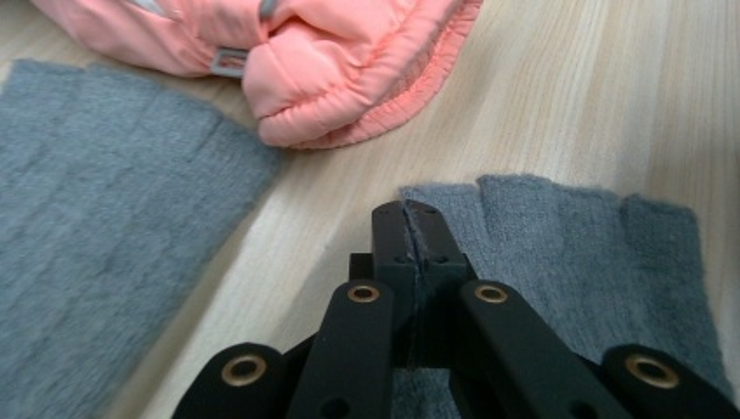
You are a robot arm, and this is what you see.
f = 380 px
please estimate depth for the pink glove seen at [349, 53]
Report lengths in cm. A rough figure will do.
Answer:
10 cm
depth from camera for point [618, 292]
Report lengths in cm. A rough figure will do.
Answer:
12 cm
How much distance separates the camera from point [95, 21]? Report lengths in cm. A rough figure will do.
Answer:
12 cm
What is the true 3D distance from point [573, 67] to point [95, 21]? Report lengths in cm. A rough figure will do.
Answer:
18 cm
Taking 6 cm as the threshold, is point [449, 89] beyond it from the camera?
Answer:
yes
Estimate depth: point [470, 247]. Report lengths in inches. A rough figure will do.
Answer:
5 in
